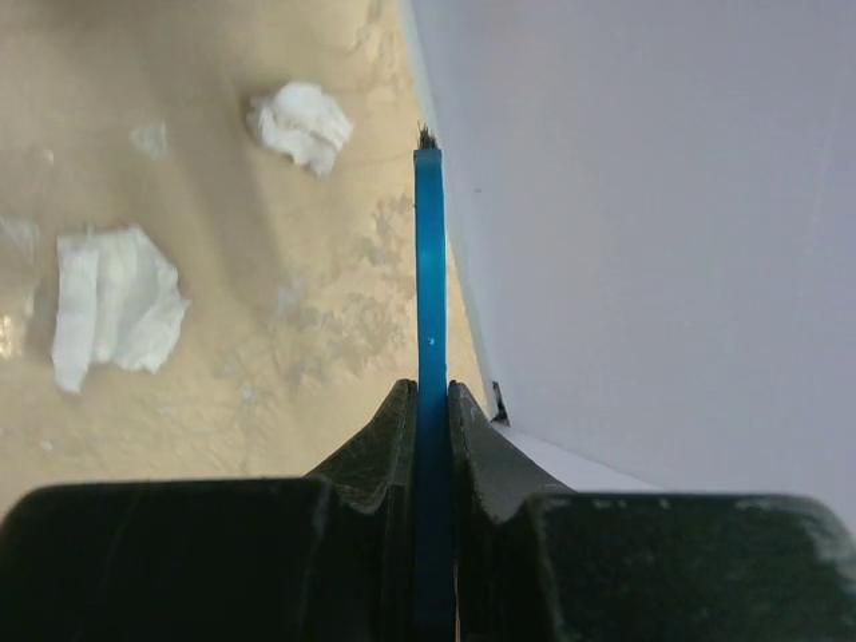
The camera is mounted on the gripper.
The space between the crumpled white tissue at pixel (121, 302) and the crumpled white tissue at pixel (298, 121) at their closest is 77 millimeters.
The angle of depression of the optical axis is 39 deg.
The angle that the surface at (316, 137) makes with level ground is 48 deg.
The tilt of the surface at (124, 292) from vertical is 84 deg.
